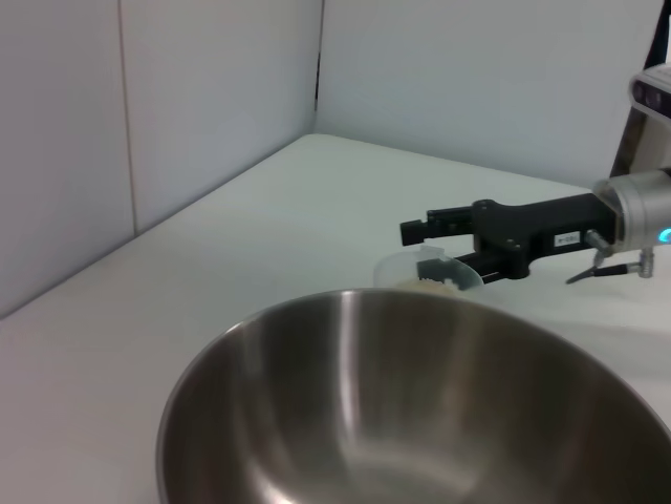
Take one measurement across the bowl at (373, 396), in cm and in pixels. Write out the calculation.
Real size ≈ 21.1 cm
Edges: (171, 396), (636, 396)
Size in the image = 636 - 171 = 465 px
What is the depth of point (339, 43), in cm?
83.4
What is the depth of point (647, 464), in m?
0.285
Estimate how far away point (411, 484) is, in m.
0.352
